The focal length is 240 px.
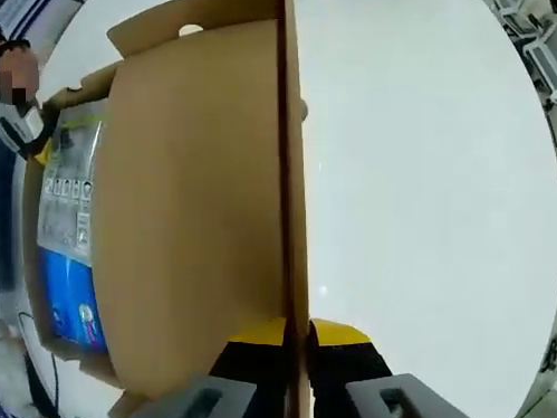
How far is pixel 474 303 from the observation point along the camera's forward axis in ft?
0.692

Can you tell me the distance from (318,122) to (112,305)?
0.253 metres

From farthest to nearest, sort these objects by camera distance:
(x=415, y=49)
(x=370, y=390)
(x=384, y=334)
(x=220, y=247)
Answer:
(x=415, y=49), (x=384, y=334), (x=220, y=247), (x=370, y=390)

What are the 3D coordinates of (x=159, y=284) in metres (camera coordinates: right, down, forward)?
(-0.077, 0.048, 0.132)

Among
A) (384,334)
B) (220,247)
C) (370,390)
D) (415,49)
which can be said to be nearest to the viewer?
(370,390)

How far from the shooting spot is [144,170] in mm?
139

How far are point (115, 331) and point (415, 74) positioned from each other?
428 millimetres

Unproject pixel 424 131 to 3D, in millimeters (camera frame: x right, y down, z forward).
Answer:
(173, -94, 232)

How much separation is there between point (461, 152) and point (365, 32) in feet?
0.688

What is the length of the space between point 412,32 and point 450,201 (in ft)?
0.891

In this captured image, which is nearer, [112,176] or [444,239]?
[112,176]

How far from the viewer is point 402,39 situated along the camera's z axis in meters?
0.246

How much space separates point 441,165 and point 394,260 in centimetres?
12.8

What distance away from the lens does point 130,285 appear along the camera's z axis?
0.439 feet

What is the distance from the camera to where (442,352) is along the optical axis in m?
0.206

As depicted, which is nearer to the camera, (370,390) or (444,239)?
(370,390)

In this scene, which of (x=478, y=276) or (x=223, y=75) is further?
(x=478, y=276)

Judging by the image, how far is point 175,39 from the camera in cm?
14.7

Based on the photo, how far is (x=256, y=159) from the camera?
5.27 inches

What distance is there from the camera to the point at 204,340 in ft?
0.419

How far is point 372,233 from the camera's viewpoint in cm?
22.2

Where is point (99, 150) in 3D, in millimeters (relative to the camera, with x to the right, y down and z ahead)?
(-141, -46, 142)

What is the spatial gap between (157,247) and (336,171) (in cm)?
17.5
